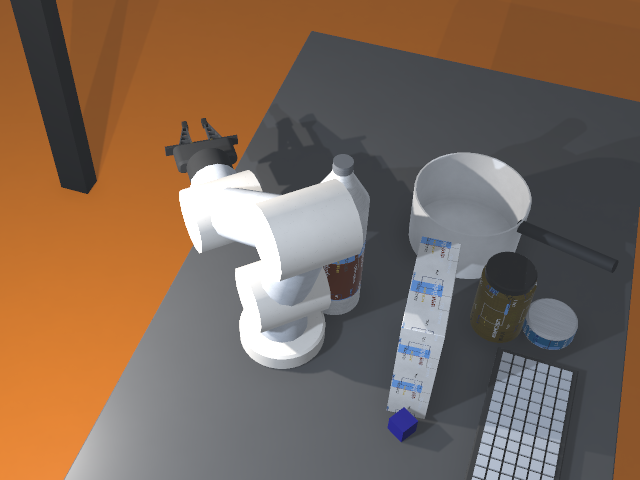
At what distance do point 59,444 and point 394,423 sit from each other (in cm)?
99.3

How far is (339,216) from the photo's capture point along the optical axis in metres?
1.07

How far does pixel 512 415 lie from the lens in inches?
51.44

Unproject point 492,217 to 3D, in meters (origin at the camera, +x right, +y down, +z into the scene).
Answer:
(0.318, -0.041, 1.589)

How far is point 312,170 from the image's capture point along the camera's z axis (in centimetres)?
166.0

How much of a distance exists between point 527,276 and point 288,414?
42.2cm

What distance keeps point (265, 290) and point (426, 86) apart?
77.3cm

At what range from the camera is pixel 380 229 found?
1566 mm

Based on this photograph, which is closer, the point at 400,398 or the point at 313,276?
the point at 313,276

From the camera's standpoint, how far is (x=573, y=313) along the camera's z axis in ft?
4.63

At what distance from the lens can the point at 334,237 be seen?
107.4 centimetres

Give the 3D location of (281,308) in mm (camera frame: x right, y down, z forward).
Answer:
(-56, 100, 1265)

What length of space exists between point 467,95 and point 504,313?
639mm

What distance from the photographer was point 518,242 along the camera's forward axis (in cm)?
151.8

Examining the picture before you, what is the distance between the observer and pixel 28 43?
209.3 cm

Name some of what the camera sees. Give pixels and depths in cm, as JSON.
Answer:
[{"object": "box", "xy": [424, 326], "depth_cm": 115.7}, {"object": "pot", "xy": [481, 209], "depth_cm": 160.1}]

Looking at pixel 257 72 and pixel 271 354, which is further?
pixel 257 72

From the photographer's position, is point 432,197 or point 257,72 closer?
point 432,197
